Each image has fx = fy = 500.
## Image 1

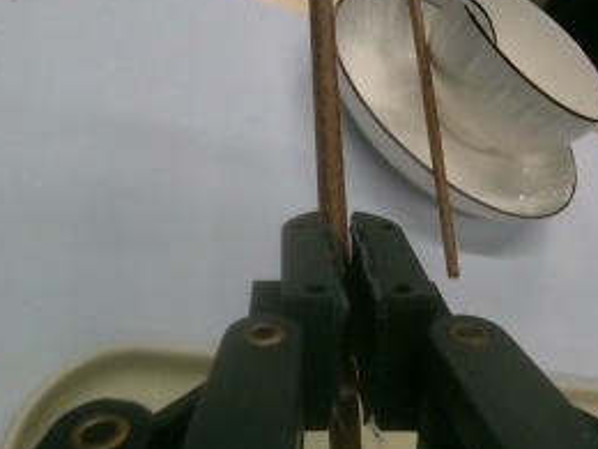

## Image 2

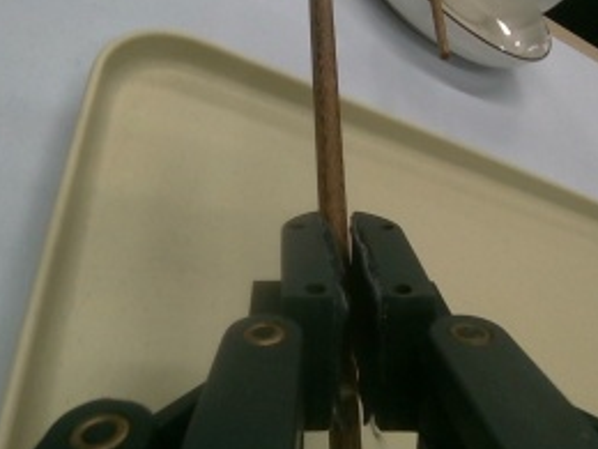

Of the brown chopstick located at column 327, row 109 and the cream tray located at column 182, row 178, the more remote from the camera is the cream tray.
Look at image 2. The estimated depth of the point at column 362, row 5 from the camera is 309 mm.
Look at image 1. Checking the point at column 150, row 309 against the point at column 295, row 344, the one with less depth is the point at column 295, row 344.
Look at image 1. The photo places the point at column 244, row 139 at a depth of 244 mm.
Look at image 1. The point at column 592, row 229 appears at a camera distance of 350 mm.
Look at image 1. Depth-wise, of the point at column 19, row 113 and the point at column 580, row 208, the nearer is the point at column 19, row 113.
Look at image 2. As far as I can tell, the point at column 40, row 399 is 114 mm from the camera.
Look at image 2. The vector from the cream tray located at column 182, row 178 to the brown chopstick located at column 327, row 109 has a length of 66 mm.
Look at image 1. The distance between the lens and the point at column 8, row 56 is 206 mm.
